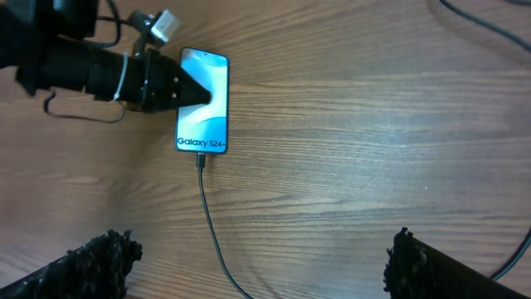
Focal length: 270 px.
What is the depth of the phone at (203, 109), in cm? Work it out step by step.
Actual size ≈ 15.8 cm
Opposite edges: (201, 152), (206, 51)
Size in the image = √((206 − 201)² + (152 − 51)²) = 101 px
Distance = focal length × actual size / size in the image = 270 × 15.8 / 101 = 42.2 cm
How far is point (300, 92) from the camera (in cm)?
38.4
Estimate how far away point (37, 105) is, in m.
0.597
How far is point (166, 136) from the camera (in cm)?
45.7
